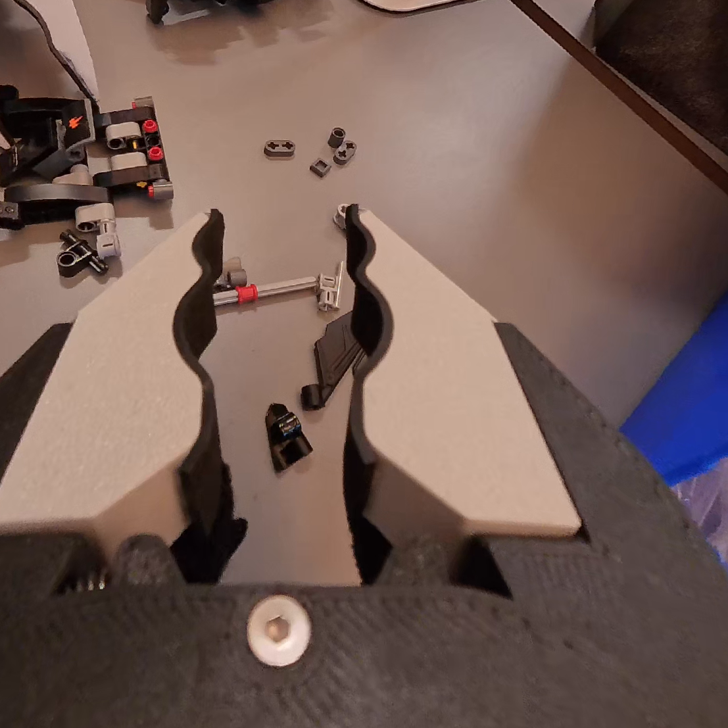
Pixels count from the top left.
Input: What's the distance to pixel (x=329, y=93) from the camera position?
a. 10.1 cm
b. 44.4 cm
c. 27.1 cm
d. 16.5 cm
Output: c. 27.1 cm
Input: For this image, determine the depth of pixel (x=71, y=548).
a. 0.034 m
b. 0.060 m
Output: b. 0.060 m
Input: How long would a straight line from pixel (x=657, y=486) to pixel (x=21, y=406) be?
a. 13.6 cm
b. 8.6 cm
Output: b. 8.6 cm
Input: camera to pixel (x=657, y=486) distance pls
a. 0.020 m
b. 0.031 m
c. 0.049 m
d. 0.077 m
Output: d. 0.077 m
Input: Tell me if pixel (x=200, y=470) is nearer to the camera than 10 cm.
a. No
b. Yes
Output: b. Yes
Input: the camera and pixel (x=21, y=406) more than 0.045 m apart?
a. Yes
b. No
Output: a. Yes
